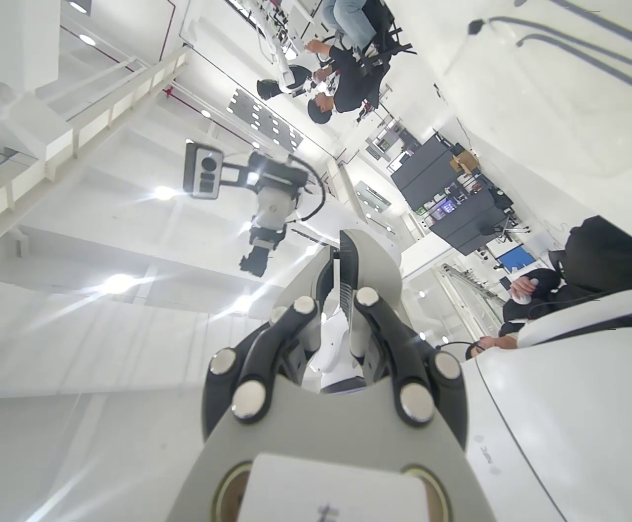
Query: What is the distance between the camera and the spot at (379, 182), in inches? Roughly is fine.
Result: Somewhere near 249 inches.
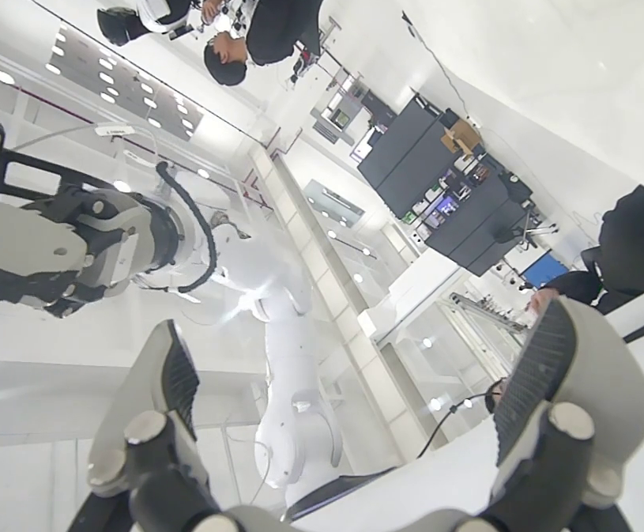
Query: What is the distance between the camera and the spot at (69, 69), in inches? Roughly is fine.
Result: Somewhere near 255 inches.
